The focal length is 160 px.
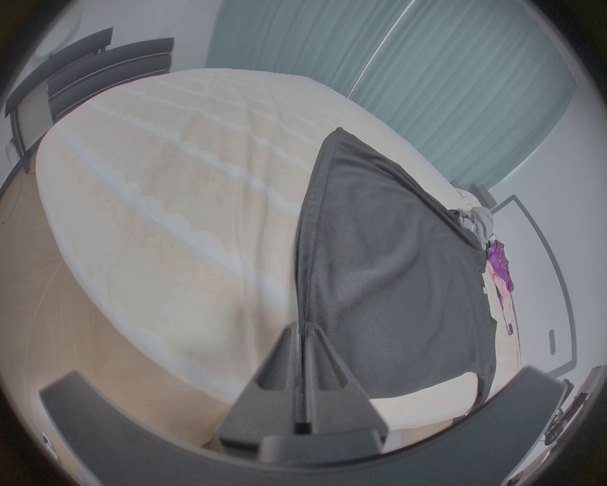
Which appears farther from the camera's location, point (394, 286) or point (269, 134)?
point (269, 134)

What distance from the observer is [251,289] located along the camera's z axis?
0.106 meters

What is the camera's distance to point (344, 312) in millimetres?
115

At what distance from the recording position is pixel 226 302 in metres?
0.096

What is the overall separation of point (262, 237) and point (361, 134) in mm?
455

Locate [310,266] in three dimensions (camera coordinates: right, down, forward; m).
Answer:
(0.006, 0.018, 0.124)

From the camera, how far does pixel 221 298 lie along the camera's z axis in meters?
0.096

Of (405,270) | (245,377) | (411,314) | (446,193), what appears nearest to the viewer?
(245,377)

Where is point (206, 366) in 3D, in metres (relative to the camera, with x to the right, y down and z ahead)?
(-0.058, 0.075, 0.076)

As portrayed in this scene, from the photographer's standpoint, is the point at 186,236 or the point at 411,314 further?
the point at 411,314

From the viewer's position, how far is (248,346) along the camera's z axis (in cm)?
8.8

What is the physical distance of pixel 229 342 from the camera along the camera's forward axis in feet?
0.283

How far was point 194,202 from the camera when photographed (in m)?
0.116

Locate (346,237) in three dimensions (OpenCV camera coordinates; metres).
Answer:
(0.043, -0.006, 0.157)

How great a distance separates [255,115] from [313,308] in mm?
288

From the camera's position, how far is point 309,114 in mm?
321

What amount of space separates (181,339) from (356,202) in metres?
0.218

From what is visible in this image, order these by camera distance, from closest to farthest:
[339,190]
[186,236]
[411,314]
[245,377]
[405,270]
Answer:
[245,377], [186,236], [411,314], [405,270], [339,190]

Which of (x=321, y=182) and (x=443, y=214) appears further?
(x=443, y=214)

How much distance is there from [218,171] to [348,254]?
0.146m

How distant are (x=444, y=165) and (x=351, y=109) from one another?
1287mm

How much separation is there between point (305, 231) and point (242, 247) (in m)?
0.055

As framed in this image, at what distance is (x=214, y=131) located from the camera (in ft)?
0.536
